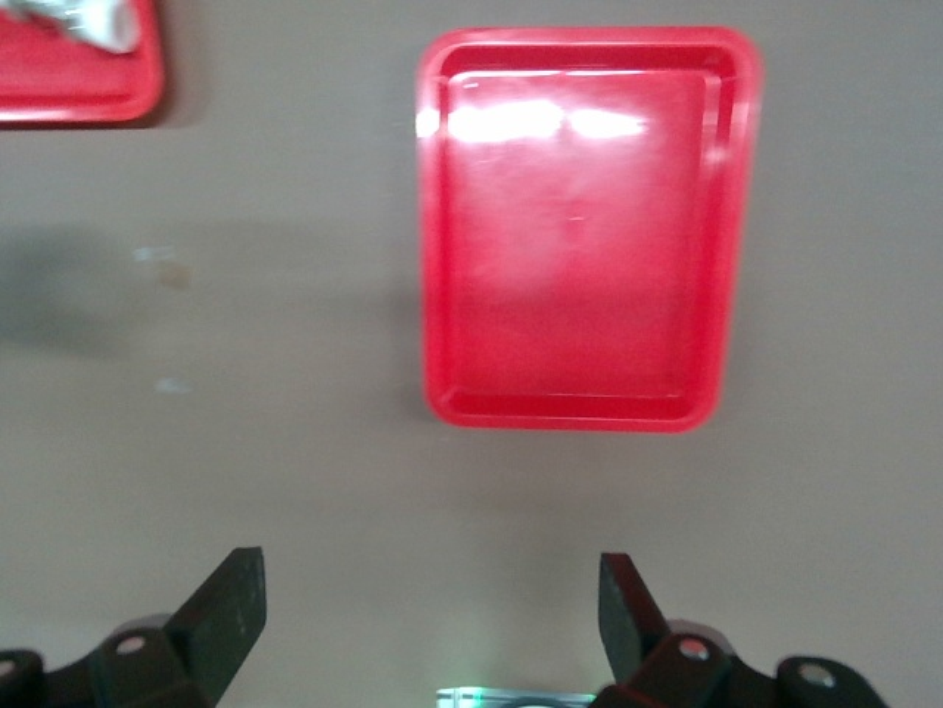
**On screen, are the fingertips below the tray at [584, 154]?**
Yes.

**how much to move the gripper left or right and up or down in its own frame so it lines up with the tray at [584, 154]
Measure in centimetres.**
Right: 10.6 centimetres, up: 19.3 centimetres.

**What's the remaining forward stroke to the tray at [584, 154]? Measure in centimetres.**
34.2 centimetres.

